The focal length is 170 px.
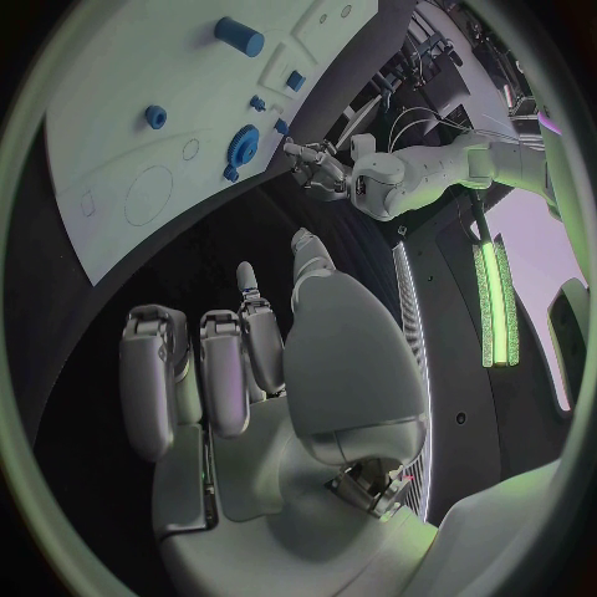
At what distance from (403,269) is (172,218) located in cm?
278.1

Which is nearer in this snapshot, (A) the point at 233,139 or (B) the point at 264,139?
(A) the point at 233,139

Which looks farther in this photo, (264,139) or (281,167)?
(281,167)

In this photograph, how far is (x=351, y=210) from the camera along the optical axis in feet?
5.703

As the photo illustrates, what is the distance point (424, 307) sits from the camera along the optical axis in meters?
1.606

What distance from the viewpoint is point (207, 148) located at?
0.160 m

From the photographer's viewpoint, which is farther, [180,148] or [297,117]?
[297,117]

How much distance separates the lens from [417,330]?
1.542 m

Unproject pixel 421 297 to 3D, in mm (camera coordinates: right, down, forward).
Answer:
(1575, -2, 1726)

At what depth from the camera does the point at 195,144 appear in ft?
0.458

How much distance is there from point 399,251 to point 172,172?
303.2cm

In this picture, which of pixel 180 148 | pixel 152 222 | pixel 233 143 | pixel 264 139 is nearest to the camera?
pixel 180 148

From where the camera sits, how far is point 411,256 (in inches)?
88.60

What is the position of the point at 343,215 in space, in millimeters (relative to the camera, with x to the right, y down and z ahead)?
(479, -630, 1488)

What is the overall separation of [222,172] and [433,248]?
273.5 cm

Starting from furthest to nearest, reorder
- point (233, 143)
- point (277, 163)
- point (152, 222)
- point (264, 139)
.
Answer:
1. point (277, 163)
2. point (264, 139)
3. point (233, 143)
4. point (152, 222)

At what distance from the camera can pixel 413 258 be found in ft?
7.194

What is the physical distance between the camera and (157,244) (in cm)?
20.4

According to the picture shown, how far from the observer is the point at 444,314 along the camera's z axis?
1.327 metres

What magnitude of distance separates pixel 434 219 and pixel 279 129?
313.1cm

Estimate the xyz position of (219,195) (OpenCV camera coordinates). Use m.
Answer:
(-0.150, -0.165, 0.296)

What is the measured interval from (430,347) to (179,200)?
1952 mm
